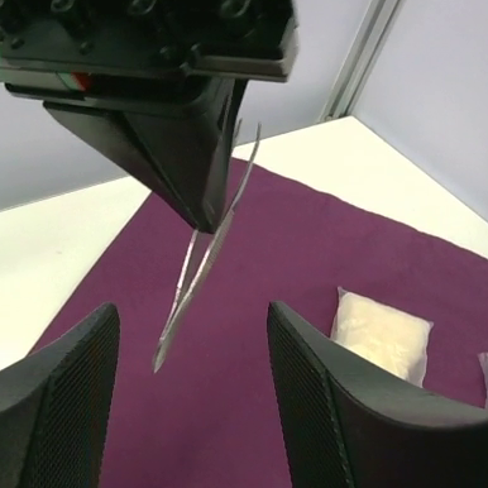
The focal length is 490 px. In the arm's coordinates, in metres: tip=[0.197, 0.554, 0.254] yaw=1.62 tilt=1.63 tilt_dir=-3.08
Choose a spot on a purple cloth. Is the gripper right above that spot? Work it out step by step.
Purple cloth: at (195, 487)
Where the gripper would land: (193, 321)
Gap right in the image ≈ 0.043 m
Gap up in the image ≈ 0.031 m, after correcting for the viewing angle (in raw pixels, the point is below the landing spot)
Image right, in the arm's axes = (cos(yaw), sin(yaw)) = (cos(1.62), sin(1.62)) = (-0.049, 0.999)
Image up, in the arm's axes = (-sin(yaw), cos(yaw)) = (-0.999, -0.049)
Move = gap right × image right + gap up × image up = 0.043 × (-0.049, 0.999) + 0.031 × (-0.999, -0.049) = (-0.033, 0.041) m
New position = tip + move = (0.197, 0.554) + (-0.033, 0.041) = (0.164, 0.595) m
Distance to move = √((-0.033)² + 0.041²) = 0.053 m
Lined up (within 0.02 m)? 0.053 ≥ 0.02, so no
